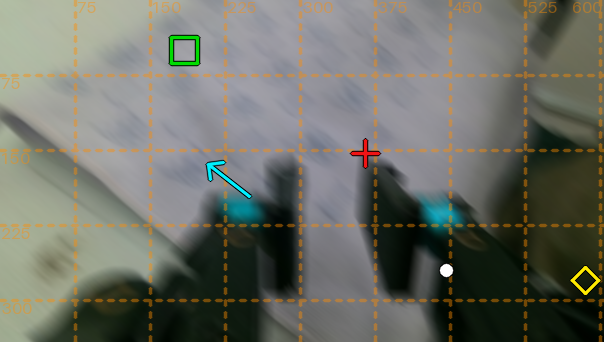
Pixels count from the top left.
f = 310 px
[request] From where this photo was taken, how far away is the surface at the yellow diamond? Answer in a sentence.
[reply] The distance from the camera to the surface at the yellow diamond is 19.7 centimetres.
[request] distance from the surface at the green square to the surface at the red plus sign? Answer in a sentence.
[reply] From the surface at the green square to the surface at the red plus sign it is 18.3 centimetres.
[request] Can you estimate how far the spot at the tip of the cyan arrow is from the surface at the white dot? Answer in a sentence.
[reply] The segment joining the surface at the white dot and the spot at the tip of the cyan arrow has a length of 16.3 centimetres.
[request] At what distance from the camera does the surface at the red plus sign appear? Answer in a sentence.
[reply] In this image, the depth of the surface at the red plus sign is roughly 20.1 centimetres.
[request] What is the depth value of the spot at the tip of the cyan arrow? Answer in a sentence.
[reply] The spot at the tip of the cyan arrow lies at roughly 19.9 centimetres from the camera.
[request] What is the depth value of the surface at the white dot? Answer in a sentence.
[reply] The distance between the lens and the surface at the white dot is 6.6 centimetres.
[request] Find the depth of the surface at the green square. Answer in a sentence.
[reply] The surface at the green square lies at roughly 26.7 centimetres from the camera.
